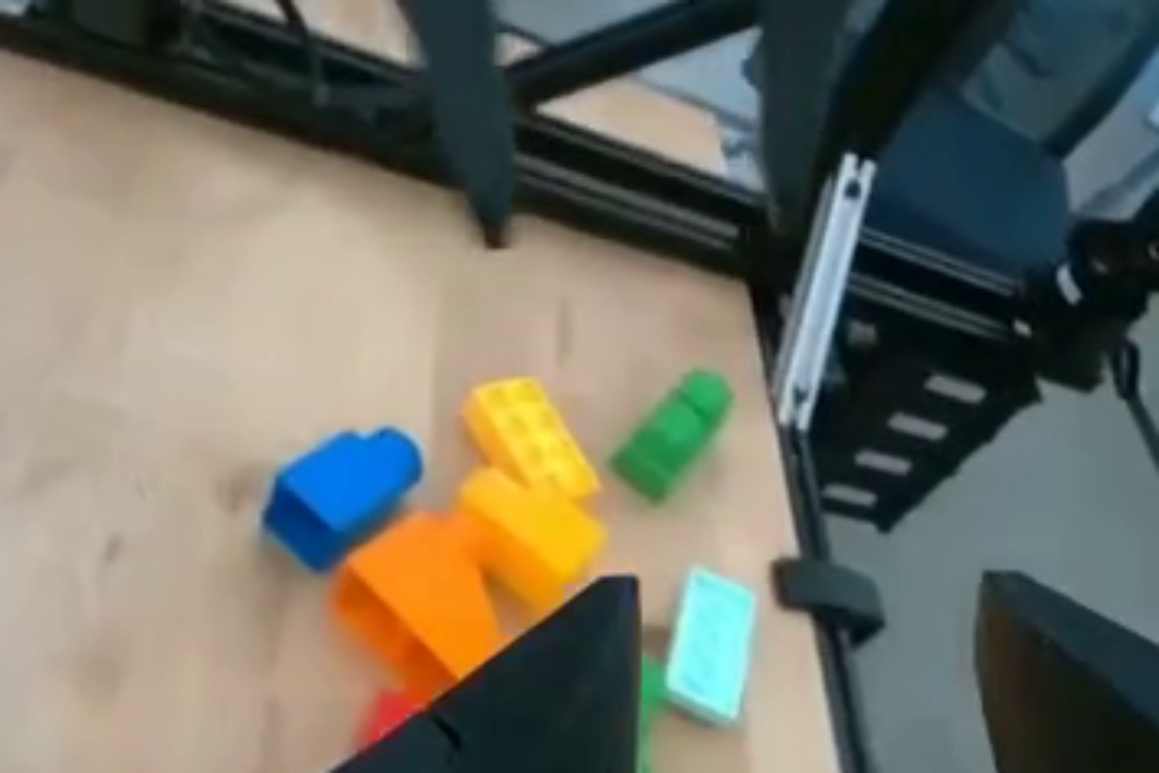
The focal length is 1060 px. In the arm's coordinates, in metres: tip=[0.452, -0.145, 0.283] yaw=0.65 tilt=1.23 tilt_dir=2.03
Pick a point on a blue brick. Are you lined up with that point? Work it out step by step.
Blue brick: pixel (348, 479)
Spot straight below the gripper: below the picture
Error right in the picture ~ -0.037 m
Error up in the picture ~ 0.206 m
Picture right, in the arm's axes = (cos(yaw), sin(yaw)) = (cos(0.65), sin(0.65)) = (0.796, 0.605)
Picture up, in the arm's axes = (-sin(yaw), cos(yaw)) = (-0.605, 0.796)
Move = error right * picture right + error up * picture up = -0.037 * (0.796, 0.605) + 0.206 * (-0.605, 0.796) = (-0.154, 0.142) m
New position = tip + move = (0.452, -0.145) + (-0.154, 0.142) = (0.298, -0.003) m
Length of the move = sqrt((-0.154)**2 + 0.142**2) = 0.209 m
Lined up (within 0.02 m)? 0.209 >= 0.02, so no
